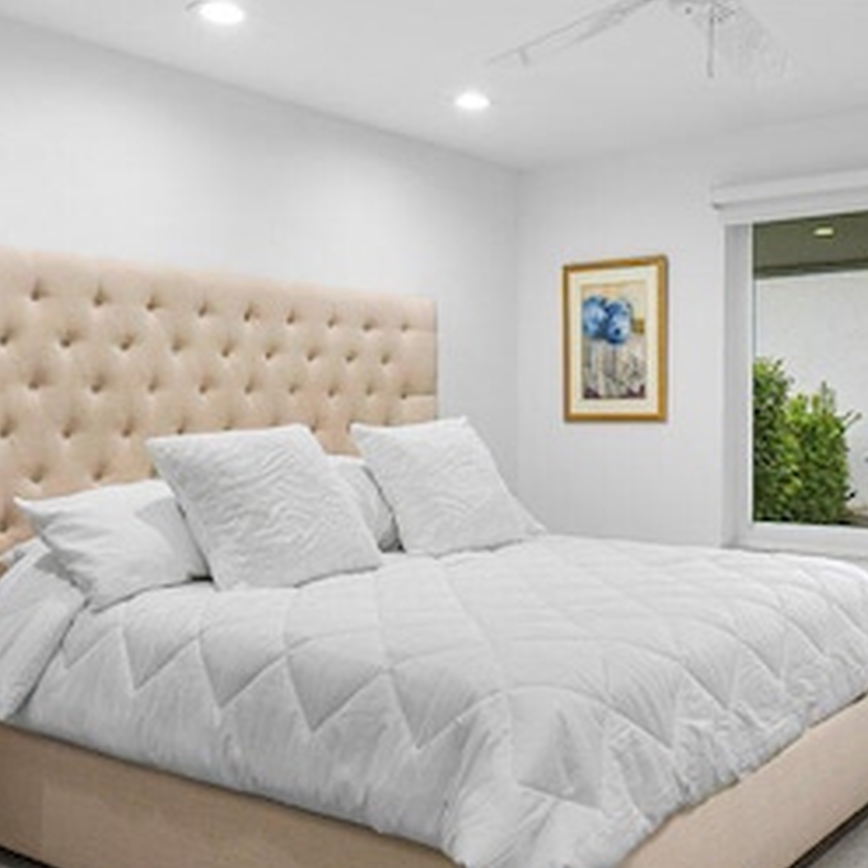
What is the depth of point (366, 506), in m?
3.848
